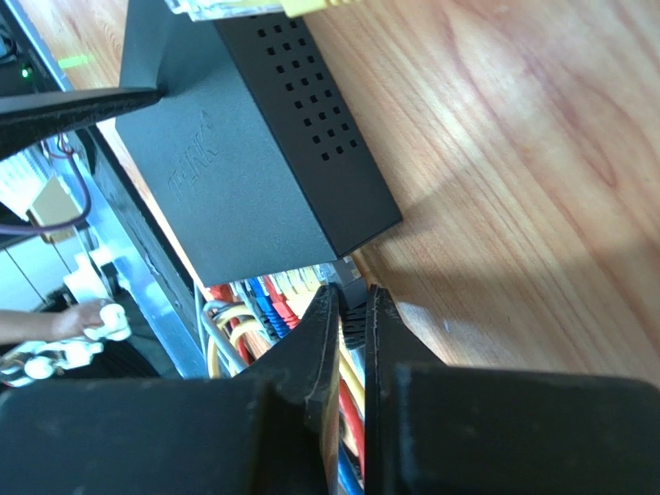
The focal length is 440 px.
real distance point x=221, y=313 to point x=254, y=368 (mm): 201
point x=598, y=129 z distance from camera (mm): 73
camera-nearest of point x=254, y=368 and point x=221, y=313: point x=254, y=368
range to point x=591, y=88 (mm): 71
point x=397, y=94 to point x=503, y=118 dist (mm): 29
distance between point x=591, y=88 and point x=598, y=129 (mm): 7
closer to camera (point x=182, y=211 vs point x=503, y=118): point x=503, y=118
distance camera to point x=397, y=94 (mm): 107
